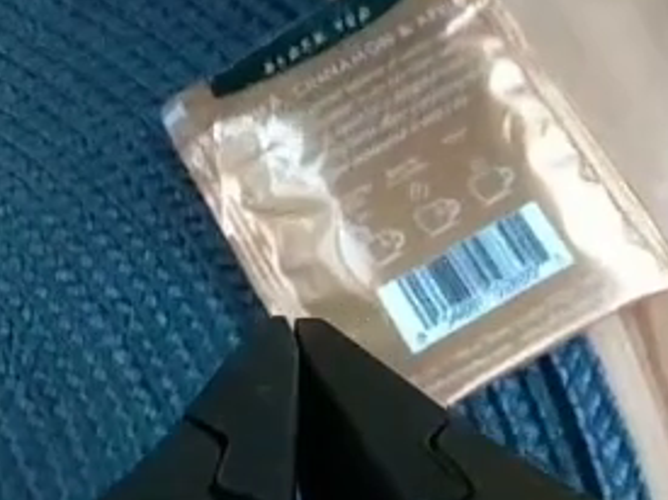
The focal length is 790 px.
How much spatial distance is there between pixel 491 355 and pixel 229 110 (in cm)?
6.5

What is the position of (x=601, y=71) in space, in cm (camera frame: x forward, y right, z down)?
(15.4, 4.9, -3.4)

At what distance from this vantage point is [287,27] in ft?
0.502

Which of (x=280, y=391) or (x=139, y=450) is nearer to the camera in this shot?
(x=280, y=391)

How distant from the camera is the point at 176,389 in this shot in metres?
0.140

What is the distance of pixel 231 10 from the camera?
0.156 metres

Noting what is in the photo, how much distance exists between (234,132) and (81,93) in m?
0.034

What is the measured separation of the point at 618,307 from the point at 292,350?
0.074 meters

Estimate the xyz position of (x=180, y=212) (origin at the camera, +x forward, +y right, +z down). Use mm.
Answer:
(147, -29, -7)

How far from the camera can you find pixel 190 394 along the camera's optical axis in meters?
0.140

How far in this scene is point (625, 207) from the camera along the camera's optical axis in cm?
14.8

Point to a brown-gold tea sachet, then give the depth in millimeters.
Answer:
[423,173], 145 millimeters

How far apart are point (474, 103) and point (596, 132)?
23 mm

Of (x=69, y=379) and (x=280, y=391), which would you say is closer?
(x=280, y=391)

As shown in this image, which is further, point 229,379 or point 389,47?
point 389,47

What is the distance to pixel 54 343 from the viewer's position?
0.466 ft

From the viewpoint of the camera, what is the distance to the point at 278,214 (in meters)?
0.143

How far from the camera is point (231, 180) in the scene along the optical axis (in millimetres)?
145
